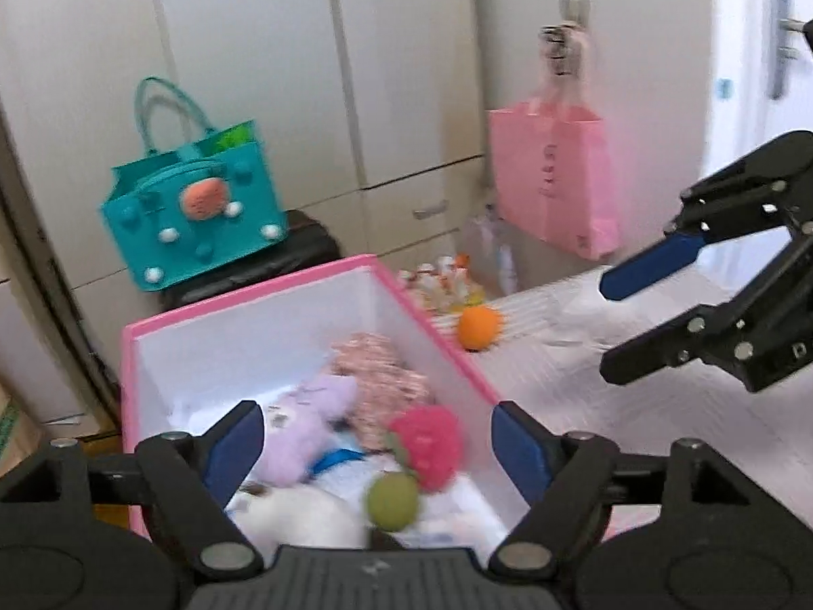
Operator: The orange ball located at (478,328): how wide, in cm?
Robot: 4.5 centimetres
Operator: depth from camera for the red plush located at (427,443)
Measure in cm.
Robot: 32.4 centimetres
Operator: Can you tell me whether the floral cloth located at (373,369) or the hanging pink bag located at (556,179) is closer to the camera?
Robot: the floral cloth
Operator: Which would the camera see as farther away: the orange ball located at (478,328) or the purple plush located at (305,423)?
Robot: the orange ball
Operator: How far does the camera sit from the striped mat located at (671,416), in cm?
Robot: 36.4 centimetres
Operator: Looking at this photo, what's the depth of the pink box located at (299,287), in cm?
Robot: 39.9 centimetres
